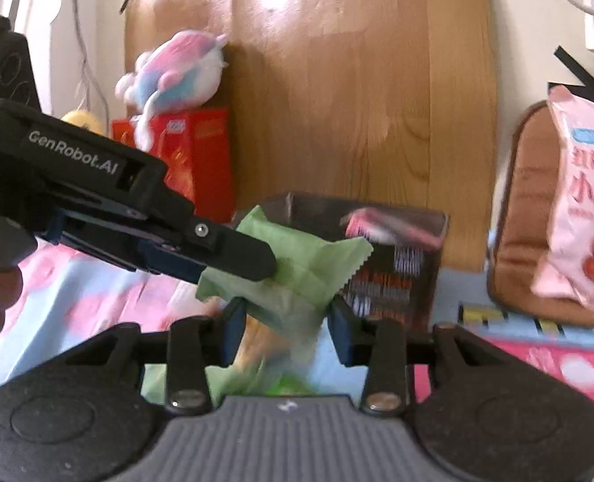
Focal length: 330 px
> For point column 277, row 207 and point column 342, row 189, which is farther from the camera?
Point column 342, row 189.
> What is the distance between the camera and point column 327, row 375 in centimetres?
Approximately 22.1 cm.
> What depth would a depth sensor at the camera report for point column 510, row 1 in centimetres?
Approximately 27.1 cm.
